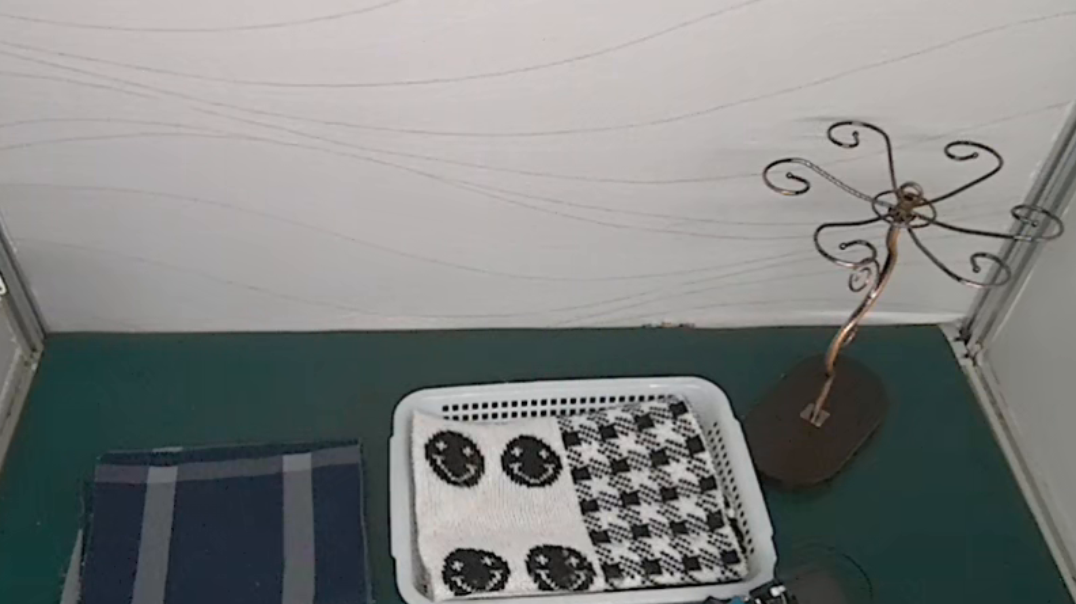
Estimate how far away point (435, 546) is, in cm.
91.3
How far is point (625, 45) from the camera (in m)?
0.98
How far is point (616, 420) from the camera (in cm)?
102.2
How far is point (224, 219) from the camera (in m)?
1.14
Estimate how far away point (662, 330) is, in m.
1.26
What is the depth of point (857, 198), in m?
0.91
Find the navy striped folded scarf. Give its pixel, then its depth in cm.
(169, 539), 101.3 cm
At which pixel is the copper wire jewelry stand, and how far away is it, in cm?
(815, 421), 112.4 cm
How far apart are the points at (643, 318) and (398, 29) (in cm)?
48.6
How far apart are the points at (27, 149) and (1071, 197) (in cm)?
112.5
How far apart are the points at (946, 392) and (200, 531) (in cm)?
87.6
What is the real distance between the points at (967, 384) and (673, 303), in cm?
36.6
